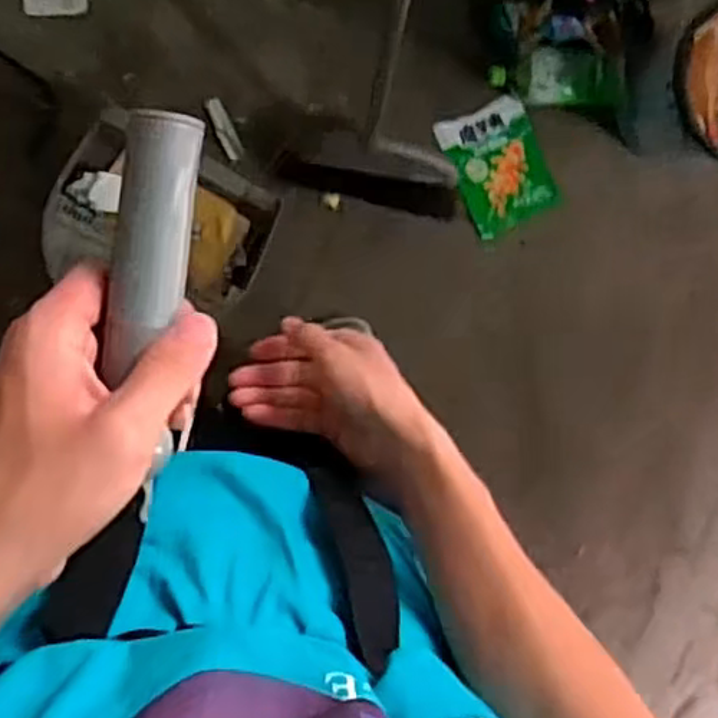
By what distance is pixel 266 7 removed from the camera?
3.961 feet

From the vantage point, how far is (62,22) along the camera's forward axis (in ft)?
3.99

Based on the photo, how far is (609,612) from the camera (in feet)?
4.89

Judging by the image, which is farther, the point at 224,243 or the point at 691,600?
the point at 691,600

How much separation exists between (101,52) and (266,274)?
0.40 meters

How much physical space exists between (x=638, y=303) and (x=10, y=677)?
1275 mm

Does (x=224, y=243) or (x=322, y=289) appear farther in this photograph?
(x=322, y=289)

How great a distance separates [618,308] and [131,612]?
1.18 m

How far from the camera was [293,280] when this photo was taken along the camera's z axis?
1.34 m

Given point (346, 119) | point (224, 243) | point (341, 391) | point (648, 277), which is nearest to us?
point (341, 391)

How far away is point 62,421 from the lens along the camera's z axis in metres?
0.31

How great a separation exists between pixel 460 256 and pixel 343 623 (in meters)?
0.91

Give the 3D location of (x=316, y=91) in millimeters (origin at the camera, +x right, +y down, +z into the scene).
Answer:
(-61, -386, 1252)

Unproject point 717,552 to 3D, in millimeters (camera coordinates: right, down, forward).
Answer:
(616, 331, 1512)

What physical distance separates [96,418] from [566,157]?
1.18m

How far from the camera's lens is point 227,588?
440mm

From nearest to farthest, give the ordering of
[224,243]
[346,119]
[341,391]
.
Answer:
[341,391], [224,243], [346,119]

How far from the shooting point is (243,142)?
4.168 feet

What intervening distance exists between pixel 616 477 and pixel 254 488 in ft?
3.67

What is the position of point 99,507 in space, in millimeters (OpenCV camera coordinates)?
(-88, 50, 308)

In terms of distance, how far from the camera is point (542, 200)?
1362 mm

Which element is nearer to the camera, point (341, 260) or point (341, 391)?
point (341, 391)

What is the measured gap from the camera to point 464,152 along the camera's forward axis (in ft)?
4.43
